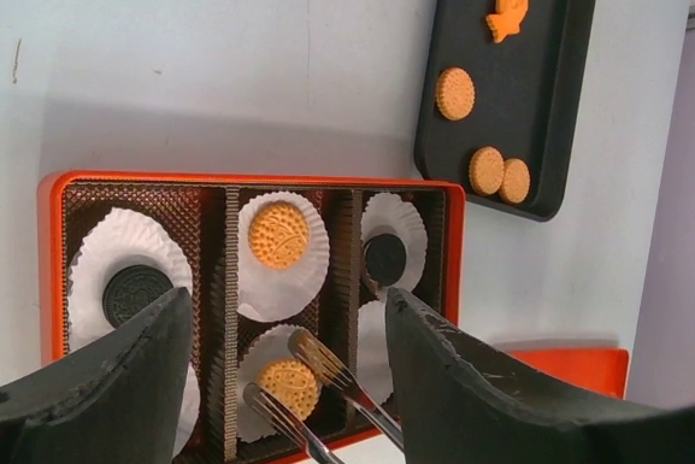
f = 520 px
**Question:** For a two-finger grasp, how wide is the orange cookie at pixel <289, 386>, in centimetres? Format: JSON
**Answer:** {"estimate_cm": 3}

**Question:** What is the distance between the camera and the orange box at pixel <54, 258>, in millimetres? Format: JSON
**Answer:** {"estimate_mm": 274}

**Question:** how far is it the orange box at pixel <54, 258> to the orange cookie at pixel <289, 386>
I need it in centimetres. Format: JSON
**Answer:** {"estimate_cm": 20}

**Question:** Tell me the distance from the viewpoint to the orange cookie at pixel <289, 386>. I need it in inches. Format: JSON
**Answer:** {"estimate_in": 16}

